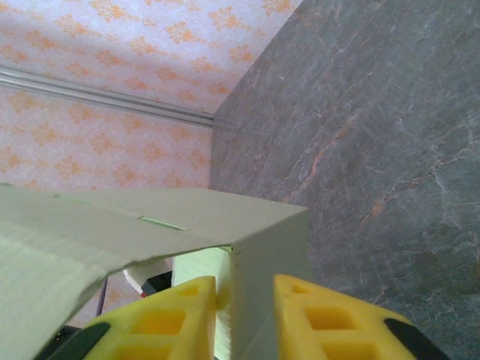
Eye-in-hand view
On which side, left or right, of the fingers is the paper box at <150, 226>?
Left
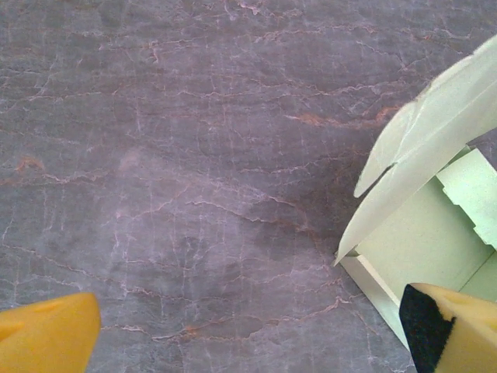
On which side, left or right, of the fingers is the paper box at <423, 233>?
Right
